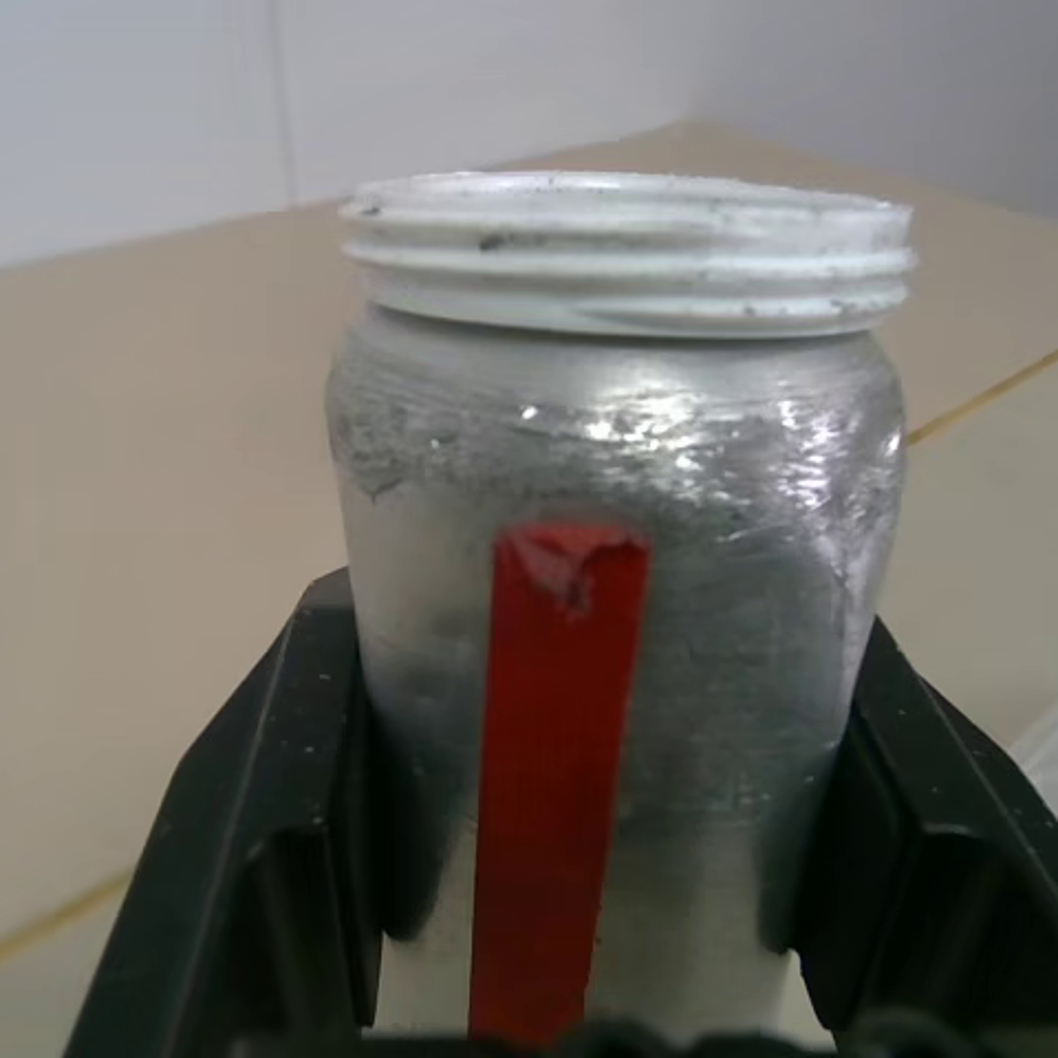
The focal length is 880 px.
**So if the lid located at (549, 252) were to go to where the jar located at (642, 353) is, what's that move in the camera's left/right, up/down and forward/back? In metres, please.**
Right by 0.006 m; down by 0.006 m; forward by 0.001 m

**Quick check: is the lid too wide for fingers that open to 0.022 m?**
Nope

